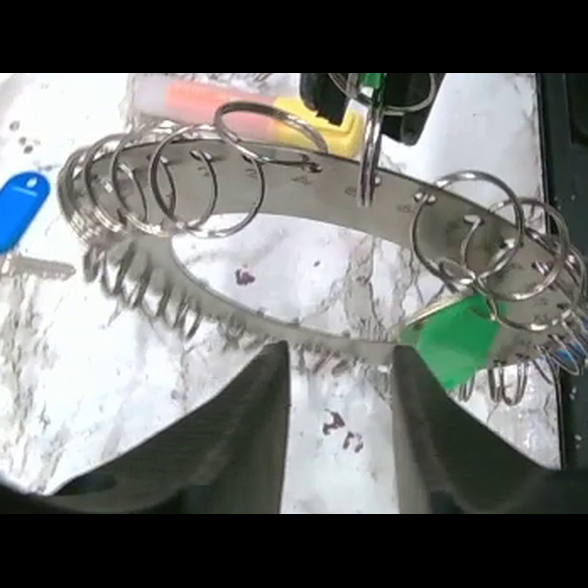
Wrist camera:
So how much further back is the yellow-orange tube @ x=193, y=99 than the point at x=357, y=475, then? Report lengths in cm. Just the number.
7.6
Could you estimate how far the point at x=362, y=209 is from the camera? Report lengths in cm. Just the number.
12.4
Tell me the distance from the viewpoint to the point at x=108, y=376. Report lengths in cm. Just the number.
29.4
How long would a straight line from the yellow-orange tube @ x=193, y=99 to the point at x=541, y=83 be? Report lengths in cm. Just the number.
18.6
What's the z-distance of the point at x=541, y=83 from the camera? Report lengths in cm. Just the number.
34.6
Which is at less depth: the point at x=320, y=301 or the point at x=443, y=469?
point at x=443, y=469
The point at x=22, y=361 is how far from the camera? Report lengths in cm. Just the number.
30.1
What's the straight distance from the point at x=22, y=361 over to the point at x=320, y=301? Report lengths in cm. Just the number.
13.1
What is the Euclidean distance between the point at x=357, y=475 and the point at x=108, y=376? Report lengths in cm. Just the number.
11.4
